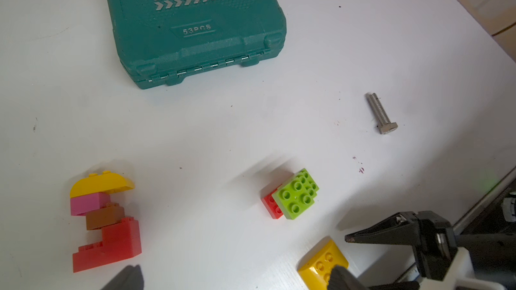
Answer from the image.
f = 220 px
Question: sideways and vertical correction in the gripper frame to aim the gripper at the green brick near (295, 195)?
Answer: Right: 6.8 cm / down: 6.2 cm

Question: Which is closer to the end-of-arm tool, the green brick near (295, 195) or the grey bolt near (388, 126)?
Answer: The green brick

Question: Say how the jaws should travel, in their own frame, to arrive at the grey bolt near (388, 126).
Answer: Right: 23.4 cm / down: 2.5 cm / forward: 25.2 cm

